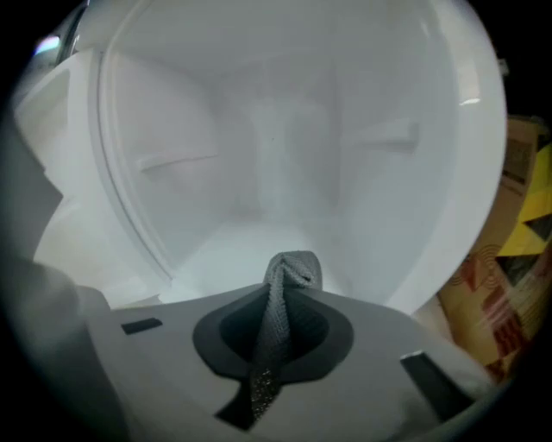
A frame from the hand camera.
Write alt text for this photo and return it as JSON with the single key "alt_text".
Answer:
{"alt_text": "Wrist-camera view into an empty white compartment, with a grey textured strip on the gripper in the foreground and printed cardboard at the right."}
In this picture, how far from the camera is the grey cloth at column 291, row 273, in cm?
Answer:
Roughly 10.3 cm.
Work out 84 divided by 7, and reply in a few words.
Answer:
It is 12.
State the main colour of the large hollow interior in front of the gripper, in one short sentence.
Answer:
The interior is white.
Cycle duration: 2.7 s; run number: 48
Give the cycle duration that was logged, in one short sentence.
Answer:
The cycle duration was 2.7 s.
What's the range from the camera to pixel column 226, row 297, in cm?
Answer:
Roughly 7.1 cm.
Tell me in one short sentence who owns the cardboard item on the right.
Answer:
The photo can't tell me who owns it.
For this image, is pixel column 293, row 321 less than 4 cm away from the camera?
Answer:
Nope.
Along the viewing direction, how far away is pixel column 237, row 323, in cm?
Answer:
Roughly 6.0 cm.
